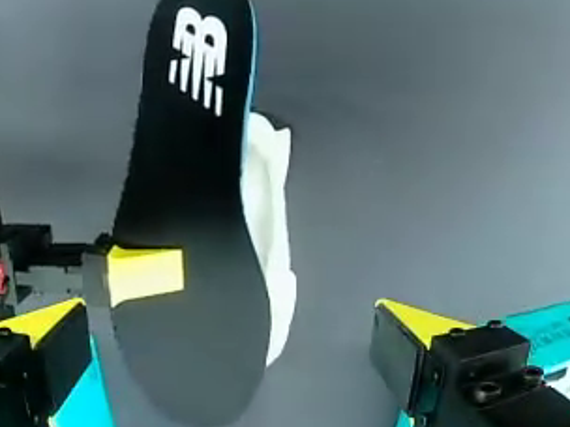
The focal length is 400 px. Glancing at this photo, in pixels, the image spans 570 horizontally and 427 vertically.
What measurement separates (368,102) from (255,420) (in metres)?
0.447

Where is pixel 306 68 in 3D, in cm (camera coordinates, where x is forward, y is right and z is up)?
(40.9, 2.6, 15.6)

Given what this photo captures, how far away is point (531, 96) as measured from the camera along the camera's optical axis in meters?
0.430

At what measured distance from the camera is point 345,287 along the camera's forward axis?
0.469 meters

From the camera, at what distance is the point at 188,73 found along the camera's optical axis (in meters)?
0.188

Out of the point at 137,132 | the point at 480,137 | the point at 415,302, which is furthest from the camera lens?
the point at 415,302

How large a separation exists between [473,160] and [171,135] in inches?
15.17

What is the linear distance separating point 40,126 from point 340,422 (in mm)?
570

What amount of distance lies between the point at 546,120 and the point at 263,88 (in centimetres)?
38.0

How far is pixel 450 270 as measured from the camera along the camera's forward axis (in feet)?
1.554

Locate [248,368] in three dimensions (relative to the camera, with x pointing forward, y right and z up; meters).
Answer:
(0.215, -0.019, -0.089)

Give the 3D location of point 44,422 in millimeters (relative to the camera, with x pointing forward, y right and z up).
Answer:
(73, -55, -54)

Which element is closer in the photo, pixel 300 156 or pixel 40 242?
pixel 40 242

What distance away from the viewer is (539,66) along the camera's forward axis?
1.385 ft

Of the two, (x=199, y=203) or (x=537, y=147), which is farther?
(x=537, y=147)

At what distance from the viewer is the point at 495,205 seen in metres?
0.458

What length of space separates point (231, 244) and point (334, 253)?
10.73 inches

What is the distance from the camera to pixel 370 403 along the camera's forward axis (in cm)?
51.6

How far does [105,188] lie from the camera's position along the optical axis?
1.403ft

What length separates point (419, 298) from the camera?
47.9 centimetres

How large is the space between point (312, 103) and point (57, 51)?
31.1 centimetres

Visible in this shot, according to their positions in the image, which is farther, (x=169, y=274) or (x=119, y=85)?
(x=119, y=85)

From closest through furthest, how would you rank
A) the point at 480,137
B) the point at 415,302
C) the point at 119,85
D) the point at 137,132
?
1. the point at 137,132
2. the point at 119,85
3. the point at 480,137
4. the point at 415,302
